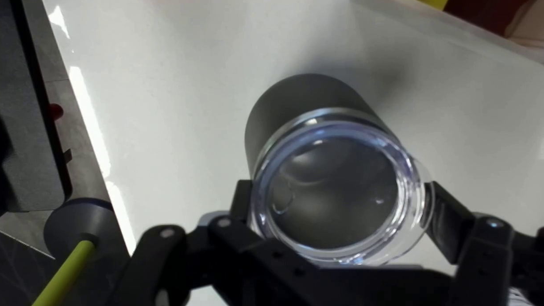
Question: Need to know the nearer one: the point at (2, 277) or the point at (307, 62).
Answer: point at (307, 62)

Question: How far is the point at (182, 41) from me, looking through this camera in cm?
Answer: 23.5

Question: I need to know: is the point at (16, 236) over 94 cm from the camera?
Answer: Yes

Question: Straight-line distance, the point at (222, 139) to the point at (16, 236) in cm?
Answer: 139.8

